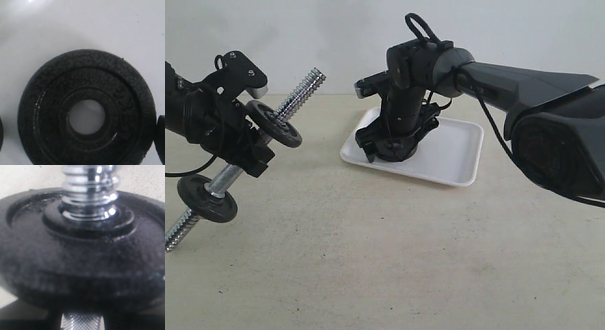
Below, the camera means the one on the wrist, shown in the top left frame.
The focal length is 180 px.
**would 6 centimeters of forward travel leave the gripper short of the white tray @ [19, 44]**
no

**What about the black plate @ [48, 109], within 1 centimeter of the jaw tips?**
no

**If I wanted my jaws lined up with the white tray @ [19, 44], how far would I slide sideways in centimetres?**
left by 4.4 centimeters

